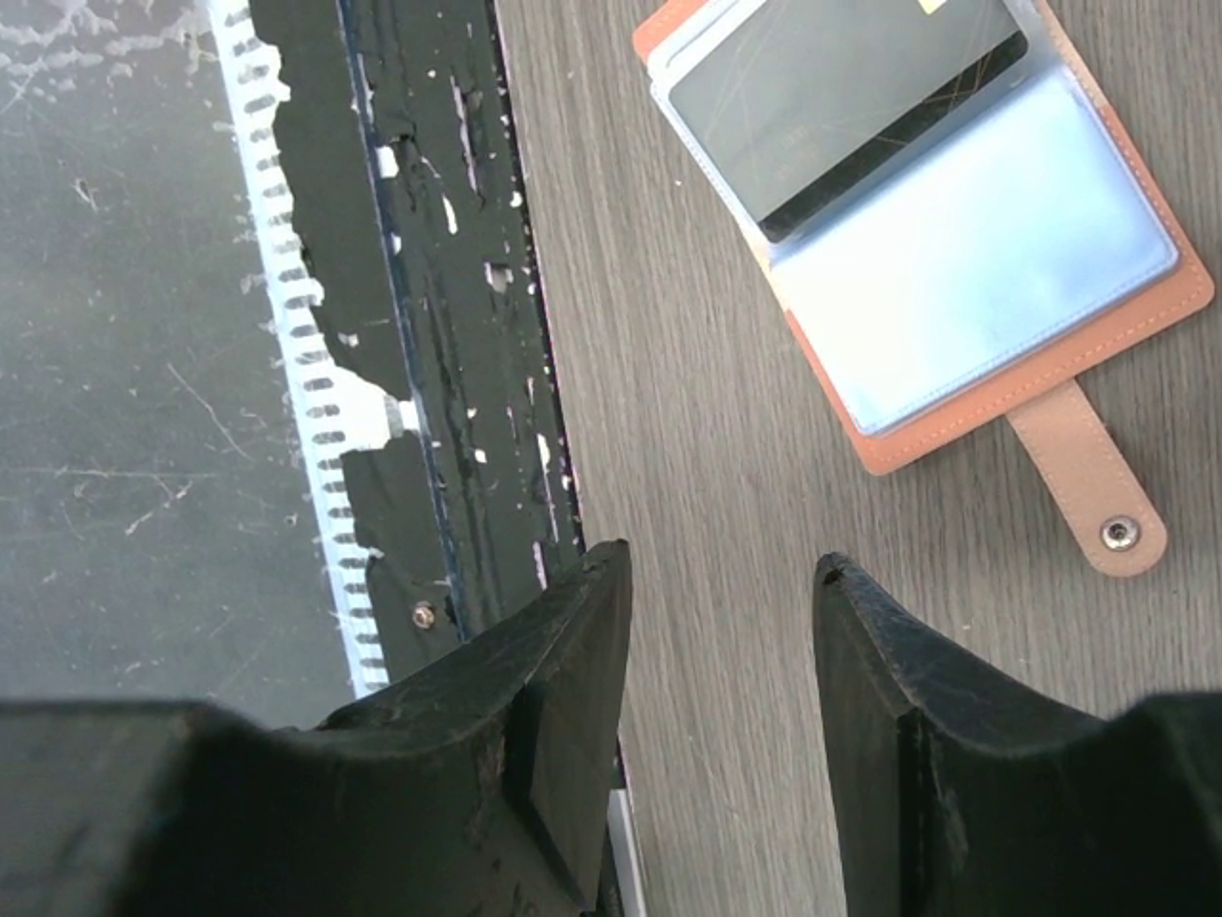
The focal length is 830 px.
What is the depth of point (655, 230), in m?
0.272
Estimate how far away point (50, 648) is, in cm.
43.6
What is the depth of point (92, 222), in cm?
36.3
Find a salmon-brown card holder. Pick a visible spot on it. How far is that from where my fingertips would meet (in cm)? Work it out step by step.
Where the fingertips would meet: pixel (718, 569), depth ≈ 14.9 cm
Salmon-brown card holder: pixel (898, 125), depth ≈ 22.5 cm
Forward = object depth − fingertip depth = 22.5 − 14.9 = 7.6 cm
Right of the fingertips ≈ 4.8 cm
Down from the fingertips ≈ -11.2 cm
Straight-line distance = √(forward² + right² + down²) = √(7.6² + 4.8² + (-11.2)²) = 14.4 cm
